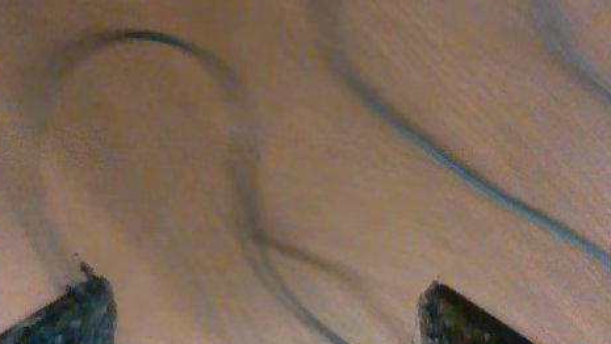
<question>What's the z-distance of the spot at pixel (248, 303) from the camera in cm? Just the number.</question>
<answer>22.4</answer>
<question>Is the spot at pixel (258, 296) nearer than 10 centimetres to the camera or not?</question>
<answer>No</answer>
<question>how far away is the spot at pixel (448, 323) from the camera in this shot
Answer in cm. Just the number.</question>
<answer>9.1</answer>
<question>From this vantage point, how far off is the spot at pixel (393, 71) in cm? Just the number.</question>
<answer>24.3</answer>
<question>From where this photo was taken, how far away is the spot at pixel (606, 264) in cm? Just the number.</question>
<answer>25.2</answer>
